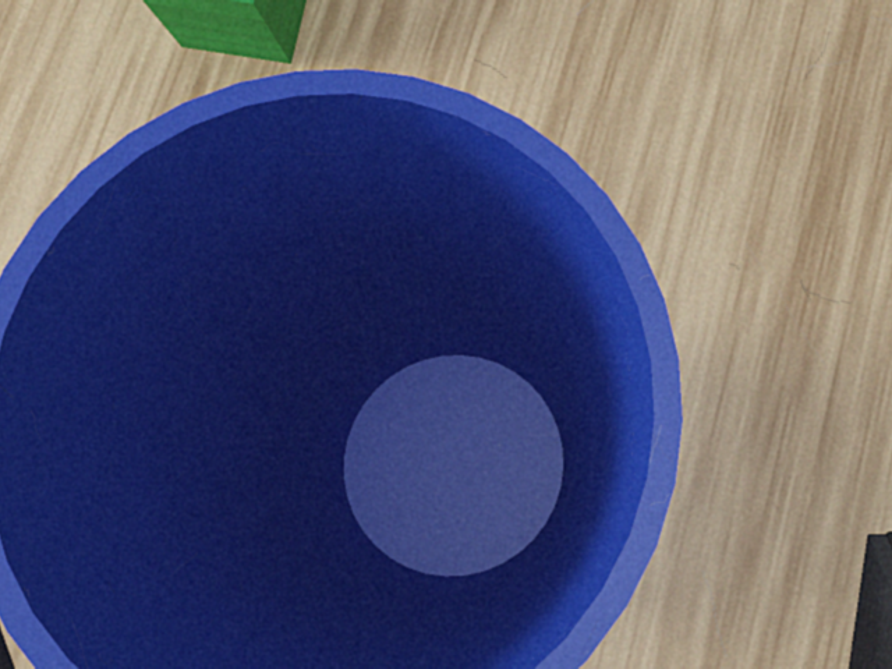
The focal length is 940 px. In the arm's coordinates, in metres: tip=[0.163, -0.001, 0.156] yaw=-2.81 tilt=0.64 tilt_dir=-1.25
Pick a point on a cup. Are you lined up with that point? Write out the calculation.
Cup: at (328, 392)
Going straight down, the gripper lands at: (489, 572)
Error right in the picture ≈ -0.031 m
Error up in the picture ≈ 0.036 m
Picture right, in the arm's axes = (cos(yaw), sin(yaw)) = (cos(-2.81), sin(-2.81)) = (-0.946, -0.326)
Picture up, in the arm's axes = (-sin(yaw), cos(yaw)) = (0.326, -0.946)
Move = error right × picture right + error up × picture up = -0.031 × (-0.946, -0.326) + 0.036 × (0.326, -0.946) = (0.041, -0.024) m
Goal = tip + move = (0.163, -0.001) + (0.041, -0.024) = (0.204, -0.025) m
Length of the move = √(0.041² + (-0.024)²) = 0.048 m
Lined up (within 0.02 m)? 0.048 ≥ 0.02, so no
